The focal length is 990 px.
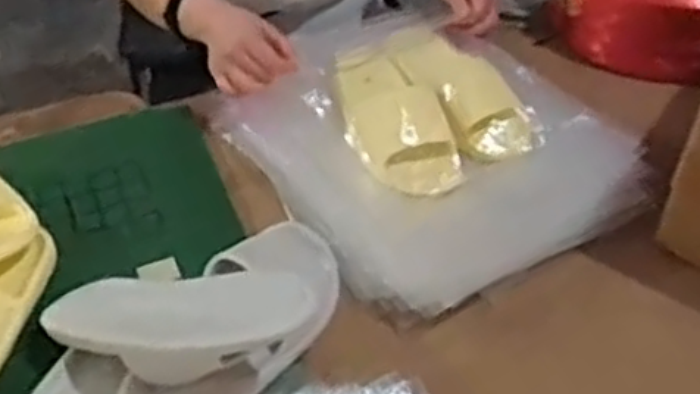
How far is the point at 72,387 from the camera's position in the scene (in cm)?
86.2

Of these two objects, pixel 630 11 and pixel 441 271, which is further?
pixel 630 11

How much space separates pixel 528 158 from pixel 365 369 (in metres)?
0.28

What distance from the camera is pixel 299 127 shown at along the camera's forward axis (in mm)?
1057

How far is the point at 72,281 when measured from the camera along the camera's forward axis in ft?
3.28

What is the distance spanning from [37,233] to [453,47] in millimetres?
489

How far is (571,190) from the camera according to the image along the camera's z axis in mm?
1031

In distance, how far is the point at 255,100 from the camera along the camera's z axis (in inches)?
42.75

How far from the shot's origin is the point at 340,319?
0.97 metres

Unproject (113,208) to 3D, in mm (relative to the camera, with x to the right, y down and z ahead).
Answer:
(-237, 10, 1013)

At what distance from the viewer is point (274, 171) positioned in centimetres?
106.8

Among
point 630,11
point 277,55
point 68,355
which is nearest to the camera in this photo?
point 68,355

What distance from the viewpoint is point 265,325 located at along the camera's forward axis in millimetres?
798

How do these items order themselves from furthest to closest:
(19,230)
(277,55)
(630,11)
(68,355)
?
(630,11), (277,55), (19,230), (68,355)

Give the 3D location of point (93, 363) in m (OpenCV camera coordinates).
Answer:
(-0.219, 0.142, 0.872)

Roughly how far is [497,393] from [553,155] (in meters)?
0.28

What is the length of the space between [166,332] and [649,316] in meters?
0.45

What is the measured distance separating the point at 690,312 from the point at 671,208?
0.10 meters

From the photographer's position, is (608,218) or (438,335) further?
(608,218)

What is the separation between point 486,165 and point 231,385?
1.156 feet

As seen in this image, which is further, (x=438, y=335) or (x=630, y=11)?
(x=630, y=11)

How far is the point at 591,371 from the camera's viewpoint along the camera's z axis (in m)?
0.90

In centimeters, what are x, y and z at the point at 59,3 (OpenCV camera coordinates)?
(-63.0, -42.2, 216.1)
